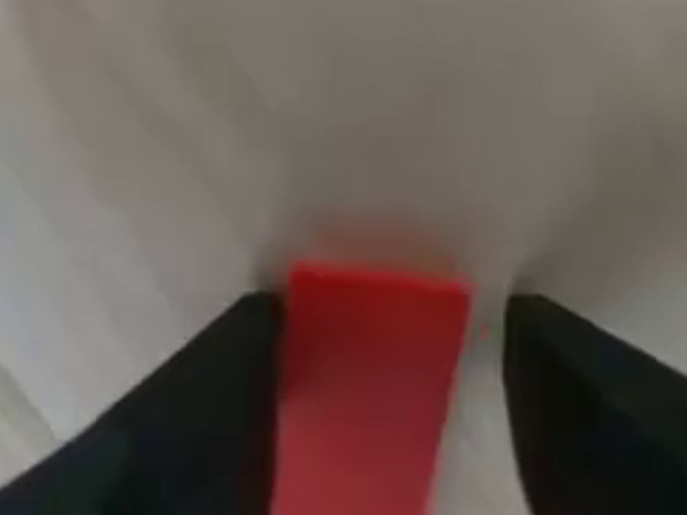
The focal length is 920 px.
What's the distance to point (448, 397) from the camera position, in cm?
10.6 cm, roughly.
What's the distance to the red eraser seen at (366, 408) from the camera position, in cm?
10.6 cm, roughly.
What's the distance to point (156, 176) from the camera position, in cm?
9.8 cm, roughly.
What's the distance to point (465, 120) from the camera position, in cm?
9.3 cm, roughly.
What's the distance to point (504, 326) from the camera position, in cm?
10.4 cm, roughly.
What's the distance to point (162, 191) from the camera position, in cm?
9.9 cm, roughly.
